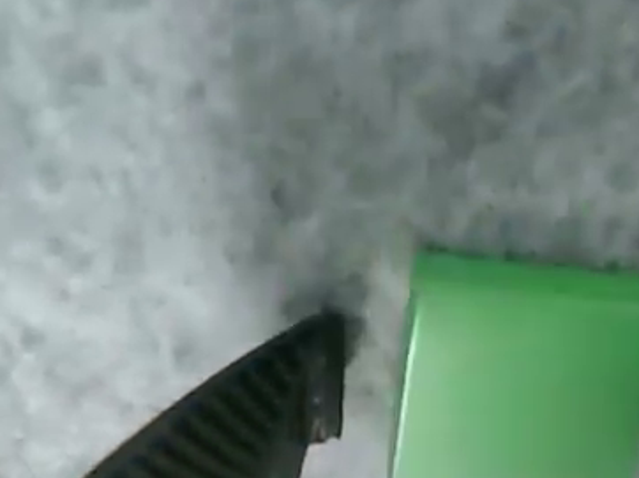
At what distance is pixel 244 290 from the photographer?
111 mm

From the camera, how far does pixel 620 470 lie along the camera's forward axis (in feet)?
0.363

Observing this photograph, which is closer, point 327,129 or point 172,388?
point 327,129

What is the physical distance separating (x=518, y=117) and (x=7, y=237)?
6.9 cm

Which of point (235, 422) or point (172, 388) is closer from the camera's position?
point (235, 422)

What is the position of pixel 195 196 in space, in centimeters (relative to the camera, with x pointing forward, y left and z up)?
(10.5, 1.6, 0.6)

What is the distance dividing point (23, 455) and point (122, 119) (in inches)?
2.42

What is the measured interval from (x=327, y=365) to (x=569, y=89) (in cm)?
4.8

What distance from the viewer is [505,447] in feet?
0.363

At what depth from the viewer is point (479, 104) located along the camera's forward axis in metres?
0.094

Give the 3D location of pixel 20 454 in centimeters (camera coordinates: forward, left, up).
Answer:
(13.1, 4.6, -3.4)

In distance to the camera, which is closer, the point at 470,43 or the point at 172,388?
the point at 470,43

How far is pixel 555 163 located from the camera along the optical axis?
0.317 ft

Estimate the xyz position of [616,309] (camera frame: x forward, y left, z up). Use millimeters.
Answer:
(98, -38, -9)

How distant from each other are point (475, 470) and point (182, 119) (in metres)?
0.063

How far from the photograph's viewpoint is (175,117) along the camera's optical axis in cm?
10.0

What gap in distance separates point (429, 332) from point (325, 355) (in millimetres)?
14

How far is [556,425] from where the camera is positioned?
10.8 cm

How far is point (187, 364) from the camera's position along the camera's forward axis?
119 mm

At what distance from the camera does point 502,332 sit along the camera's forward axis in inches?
3.99

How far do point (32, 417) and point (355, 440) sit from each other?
4.9 centimetres
